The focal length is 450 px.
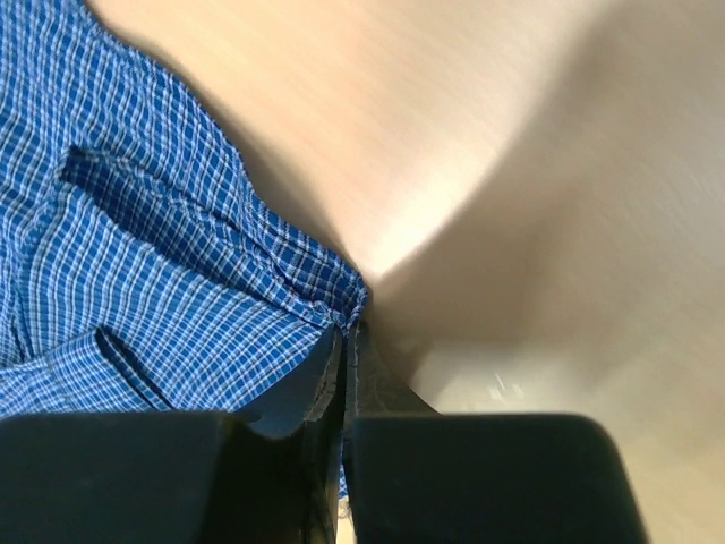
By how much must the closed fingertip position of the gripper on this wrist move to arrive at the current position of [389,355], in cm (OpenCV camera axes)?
(1.3, 0.7, 0.1)

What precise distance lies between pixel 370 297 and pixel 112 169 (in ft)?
0.358

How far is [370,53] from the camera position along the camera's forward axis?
11.6 cm

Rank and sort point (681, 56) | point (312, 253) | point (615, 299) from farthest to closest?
point (312, 253)
point (615, 299)
point (681, 56)

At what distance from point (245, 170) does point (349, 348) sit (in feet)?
0.221

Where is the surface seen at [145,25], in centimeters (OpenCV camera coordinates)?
(-7.1, -8.1, 14.3)

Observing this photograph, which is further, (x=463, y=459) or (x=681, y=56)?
(x=681, y=56)

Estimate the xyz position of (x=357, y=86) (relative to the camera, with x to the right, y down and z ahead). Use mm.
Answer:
(-2, -51, 121)

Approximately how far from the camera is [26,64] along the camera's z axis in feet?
0.547

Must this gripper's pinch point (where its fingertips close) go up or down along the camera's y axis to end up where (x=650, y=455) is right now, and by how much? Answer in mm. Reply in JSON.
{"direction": "down", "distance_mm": 31}

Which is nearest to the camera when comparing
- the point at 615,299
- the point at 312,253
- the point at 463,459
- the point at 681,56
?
the point at 463,459

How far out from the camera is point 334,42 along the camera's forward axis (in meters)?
0.119

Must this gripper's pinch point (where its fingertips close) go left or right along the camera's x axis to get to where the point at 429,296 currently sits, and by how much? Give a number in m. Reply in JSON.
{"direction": "right", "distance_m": 0.025}

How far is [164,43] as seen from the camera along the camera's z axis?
0.143 metres

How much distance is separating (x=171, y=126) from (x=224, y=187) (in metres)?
0.028

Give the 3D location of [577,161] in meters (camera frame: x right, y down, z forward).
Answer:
(0.050, -0.027, 0.104)

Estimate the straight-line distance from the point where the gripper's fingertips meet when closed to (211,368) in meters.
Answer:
0.063

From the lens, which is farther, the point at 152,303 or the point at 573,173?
the point at 152,303

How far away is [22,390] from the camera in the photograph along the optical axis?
219mm

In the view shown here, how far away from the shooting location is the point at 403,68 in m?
0.114

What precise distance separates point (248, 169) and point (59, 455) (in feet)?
0.411

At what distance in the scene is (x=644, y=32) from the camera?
0.296 ft

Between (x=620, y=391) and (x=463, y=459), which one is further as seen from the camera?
(x=620, y=391)

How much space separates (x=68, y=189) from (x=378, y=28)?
133mm

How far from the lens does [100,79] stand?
15.7 cm

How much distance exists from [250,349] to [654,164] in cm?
13.4

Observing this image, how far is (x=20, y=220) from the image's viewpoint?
186 mm
